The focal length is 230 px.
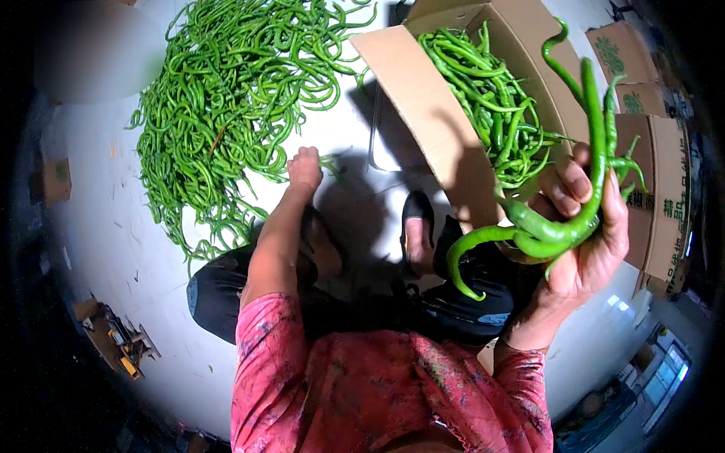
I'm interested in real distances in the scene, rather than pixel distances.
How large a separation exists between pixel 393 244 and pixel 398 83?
0.503 meters

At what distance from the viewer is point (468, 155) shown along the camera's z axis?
0.299m

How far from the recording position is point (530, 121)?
37.4 centimetres

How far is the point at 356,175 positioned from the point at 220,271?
437mm

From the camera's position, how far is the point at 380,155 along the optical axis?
1.749ft

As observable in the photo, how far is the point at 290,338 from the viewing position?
9.35 inches

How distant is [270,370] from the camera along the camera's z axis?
0.630ft

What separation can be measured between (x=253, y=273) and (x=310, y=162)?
12.36 inches

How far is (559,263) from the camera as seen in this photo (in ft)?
0.453

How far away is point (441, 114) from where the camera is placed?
0.275 metres

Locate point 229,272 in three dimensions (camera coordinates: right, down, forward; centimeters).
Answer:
(-21.6, 6.8, 30.8)

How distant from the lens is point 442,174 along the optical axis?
0.938 ft

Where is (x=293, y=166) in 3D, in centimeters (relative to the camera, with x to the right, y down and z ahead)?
(-18.2, -15.0, 52.4)

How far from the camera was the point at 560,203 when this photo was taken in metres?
0.111

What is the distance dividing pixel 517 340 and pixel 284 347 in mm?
313

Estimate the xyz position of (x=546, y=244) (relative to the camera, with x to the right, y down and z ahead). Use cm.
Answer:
(10.1, 0.9, 10.4)
